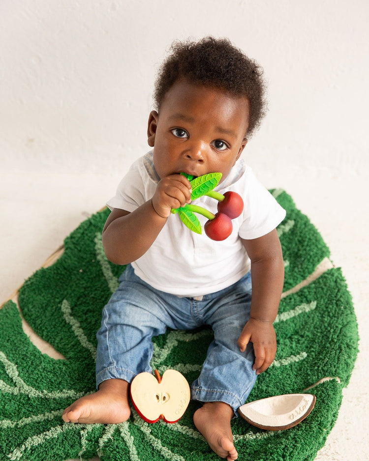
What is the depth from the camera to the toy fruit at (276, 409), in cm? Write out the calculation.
Opposite edges: (238, 412), (316, 398)
Physical span parallel to the image plane: about 15.1 cm
Span in the image = sqrt((316 - 238)^2 + (412 - 398)^2) = 79 px
Focal length: about 520 px
Distance from the camera = focal length * physical span / span in the image = 520 * 15.1 / 79 = 99.4 cm
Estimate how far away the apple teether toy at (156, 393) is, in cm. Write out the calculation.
Opposite edges: (130, 396), (190, 396)
Physical span parallel to the image plane: about 11.9 cm
Span in the image = 190 - 130 = 60 px
Distance from the camera = focal length * physical span / span in the image = 520 * 11.9 / 60 = 103.1 cm
